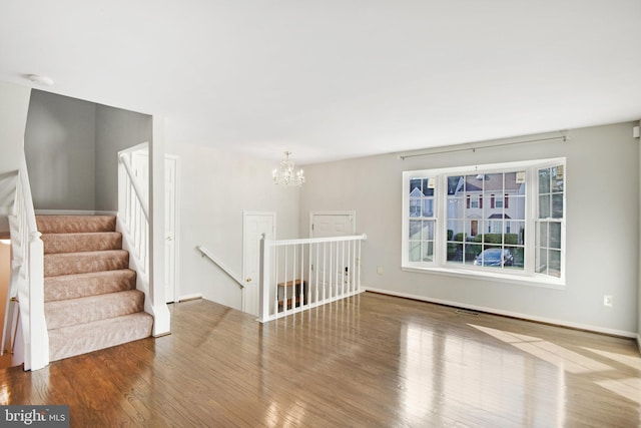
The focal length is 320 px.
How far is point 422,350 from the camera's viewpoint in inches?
119

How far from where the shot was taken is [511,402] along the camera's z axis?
2.18 meters

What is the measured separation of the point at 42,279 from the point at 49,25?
191 centimetres

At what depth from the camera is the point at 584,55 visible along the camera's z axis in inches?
79.7

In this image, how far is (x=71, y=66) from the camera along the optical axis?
224cm

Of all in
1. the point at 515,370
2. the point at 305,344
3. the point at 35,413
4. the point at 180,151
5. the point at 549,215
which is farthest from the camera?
the point at 180,151

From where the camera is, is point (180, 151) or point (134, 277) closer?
point (134, 277)

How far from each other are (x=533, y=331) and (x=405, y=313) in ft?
4.57

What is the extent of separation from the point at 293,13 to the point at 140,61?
121cm

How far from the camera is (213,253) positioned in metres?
4.96

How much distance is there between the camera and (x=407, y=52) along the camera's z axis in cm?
202

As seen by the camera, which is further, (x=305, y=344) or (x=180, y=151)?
(x=180, y=151)

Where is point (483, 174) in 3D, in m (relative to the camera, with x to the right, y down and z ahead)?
(2.26, -0.54, 4.43)

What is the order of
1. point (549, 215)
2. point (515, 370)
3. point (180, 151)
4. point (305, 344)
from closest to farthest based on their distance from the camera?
point (515, 370), point (305, 344), point (549, 215), point (180, 151)

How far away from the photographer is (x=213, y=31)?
1808 millimetres

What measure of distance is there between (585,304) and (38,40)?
5.27 metres

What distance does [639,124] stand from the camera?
127 inches

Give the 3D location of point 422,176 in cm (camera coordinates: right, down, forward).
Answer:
(158, -58, 497)

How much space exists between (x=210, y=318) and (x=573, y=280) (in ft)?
13.8

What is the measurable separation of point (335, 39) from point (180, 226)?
3.61 meters

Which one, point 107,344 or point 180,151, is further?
point 180,151

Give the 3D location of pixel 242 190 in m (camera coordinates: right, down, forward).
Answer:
(-1.32, -0.39, 5.45)

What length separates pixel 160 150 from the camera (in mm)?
3332
